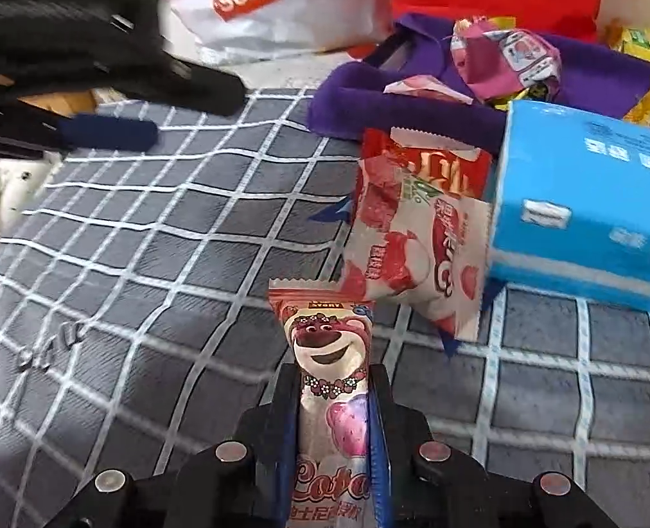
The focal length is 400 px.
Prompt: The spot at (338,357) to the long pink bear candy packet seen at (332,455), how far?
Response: 3 cm

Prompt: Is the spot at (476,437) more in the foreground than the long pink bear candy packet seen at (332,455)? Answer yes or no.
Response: No

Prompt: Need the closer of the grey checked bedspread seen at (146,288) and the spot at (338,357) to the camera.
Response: The spot at (338,357)

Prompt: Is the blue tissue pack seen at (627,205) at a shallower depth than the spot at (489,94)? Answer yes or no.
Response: Yes

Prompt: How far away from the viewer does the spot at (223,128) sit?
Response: 31 cm

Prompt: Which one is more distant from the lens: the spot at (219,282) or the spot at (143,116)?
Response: The spot at (143,116)

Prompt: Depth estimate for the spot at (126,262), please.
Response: 23 cm

